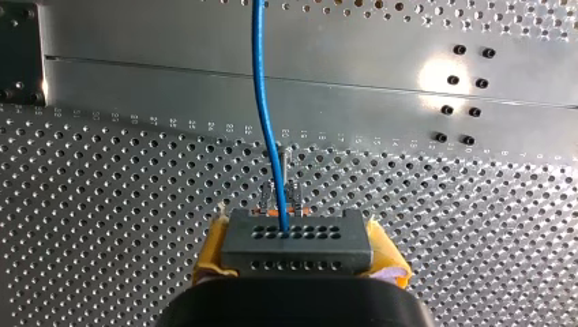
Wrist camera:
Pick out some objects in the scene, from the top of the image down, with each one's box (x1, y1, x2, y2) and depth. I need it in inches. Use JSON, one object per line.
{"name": "black metal plate", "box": [0, 1, 45, 106], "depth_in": 16.1}
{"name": "black screw", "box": [0, 90, 14, 99], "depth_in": 16.6}
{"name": "black screw", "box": [29, 93, 44, 104], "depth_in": 16.5}

